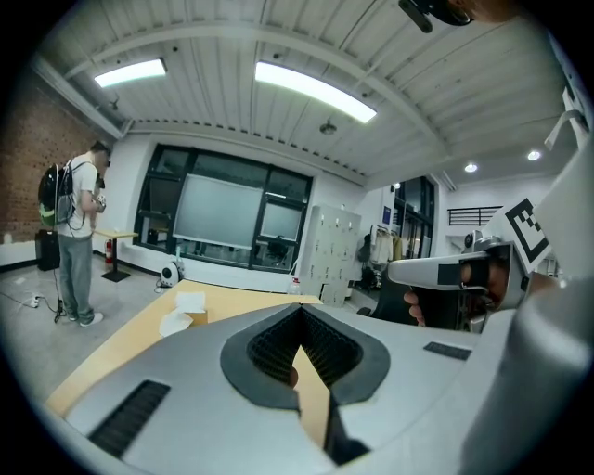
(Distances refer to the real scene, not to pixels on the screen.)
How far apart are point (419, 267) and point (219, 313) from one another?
747 mm

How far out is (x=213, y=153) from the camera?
2362 millimetres

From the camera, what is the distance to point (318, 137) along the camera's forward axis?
2039 mm

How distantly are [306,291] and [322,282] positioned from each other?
0.312 meters

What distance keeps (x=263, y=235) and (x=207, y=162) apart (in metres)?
1.890

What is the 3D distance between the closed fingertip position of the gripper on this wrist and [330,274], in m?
2.379

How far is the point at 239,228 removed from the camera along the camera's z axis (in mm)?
2588

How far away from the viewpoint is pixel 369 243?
9.243 ft

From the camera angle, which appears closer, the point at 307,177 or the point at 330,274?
the point at 330,274

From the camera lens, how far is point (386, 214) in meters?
3.275

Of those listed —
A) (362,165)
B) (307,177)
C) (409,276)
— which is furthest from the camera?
(307,177)

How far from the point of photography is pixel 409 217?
4124mm

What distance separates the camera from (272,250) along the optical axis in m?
2.834

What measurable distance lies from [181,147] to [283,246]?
10.003ft

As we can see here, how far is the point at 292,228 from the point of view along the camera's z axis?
291.6 cm

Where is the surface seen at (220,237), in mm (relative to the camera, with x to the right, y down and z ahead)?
(-1506, 39, 2484)

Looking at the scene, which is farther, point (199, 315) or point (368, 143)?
point (368, 143)

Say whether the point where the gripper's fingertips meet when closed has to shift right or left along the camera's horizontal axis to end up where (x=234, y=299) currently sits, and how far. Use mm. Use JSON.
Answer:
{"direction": "left", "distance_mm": 384}

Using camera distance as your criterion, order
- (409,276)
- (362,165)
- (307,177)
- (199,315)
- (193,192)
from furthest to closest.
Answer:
1. (307,177)
2. (362,165)
3. (193,192)
4. (199,315)
5. (409,276)

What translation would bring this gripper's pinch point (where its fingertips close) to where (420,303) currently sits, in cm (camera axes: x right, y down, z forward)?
(13.7, 2.9, 1.5)

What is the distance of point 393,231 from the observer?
3244 mm

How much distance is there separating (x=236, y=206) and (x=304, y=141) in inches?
69.13

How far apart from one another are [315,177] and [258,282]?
2457 mm

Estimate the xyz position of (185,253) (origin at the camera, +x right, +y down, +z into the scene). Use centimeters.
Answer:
(-225.3, 37.2, 231.8)

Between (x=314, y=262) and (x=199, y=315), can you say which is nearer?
(x=199, y=315)

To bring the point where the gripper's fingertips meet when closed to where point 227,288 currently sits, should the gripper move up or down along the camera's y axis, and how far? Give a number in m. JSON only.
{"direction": "down", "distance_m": 0.310}

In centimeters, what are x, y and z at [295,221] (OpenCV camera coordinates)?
(-6.8, -29.2, 292.9)
